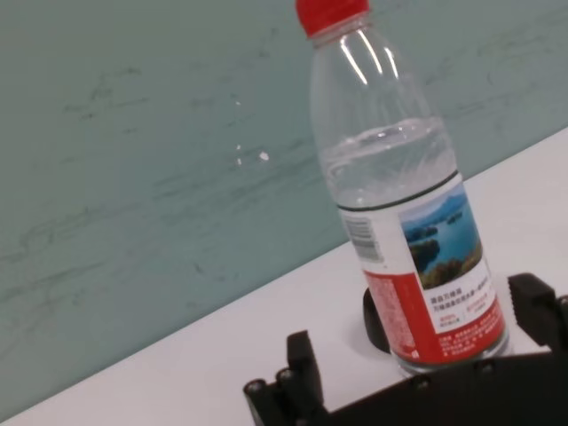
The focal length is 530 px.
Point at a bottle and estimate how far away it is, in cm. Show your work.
Pixel: (385, 151)
Edge pixels: (333, 198), (454, 159)
Apparent size = sqrt((454 - 333)^2 + (198 - 159)^2) = 127 px
True size: about 6.0 cm
Depth = focal length * true size / apparent size = 530 * 6.0 / 127 = 25.0 cm
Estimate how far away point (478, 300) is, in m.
0.26
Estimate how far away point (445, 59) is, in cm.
60.3
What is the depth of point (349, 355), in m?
0.38
